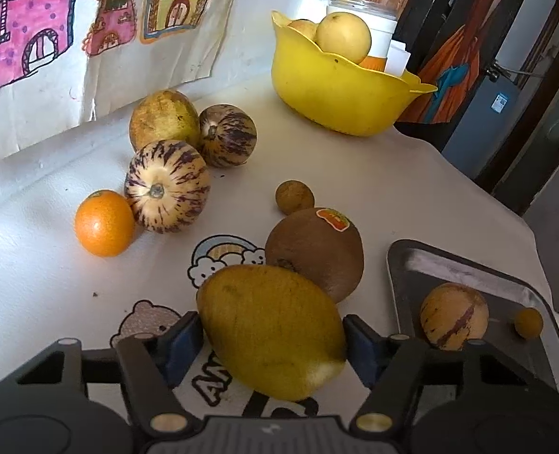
What is the distance between the camera and the spot at pixel (123, 247), in cm? Number only. -> 17.0
Ranking the spot at pixel (458, 92) and the spot at pixel (55, 235) by distance from the camera, which comes out farther? -> spot at pixel (458, 92)
Verify: the spot at pixel (62, 276) has smaller depth from the camera than the spot at pixel (225, 362). -> No.
Work out whether the spot at pixel (69, 135) or the spot at pixel (473, 211) is the more distant one. -> spot at pixel (473, 211)
Estimate how far the spot at pixel (69, 135) lies from the spot at pixel (473, 211) in the physical scene. Give it in cm. Number only. -> 45.0
